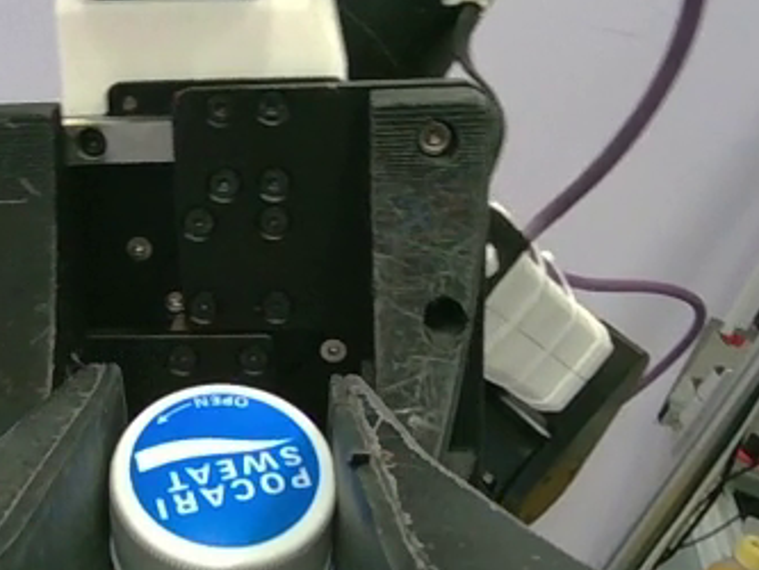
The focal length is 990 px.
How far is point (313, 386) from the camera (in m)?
0.204
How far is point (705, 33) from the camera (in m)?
0.802
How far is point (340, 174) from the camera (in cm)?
19.2
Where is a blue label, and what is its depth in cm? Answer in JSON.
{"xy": [222, 450], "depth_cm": 12.6}
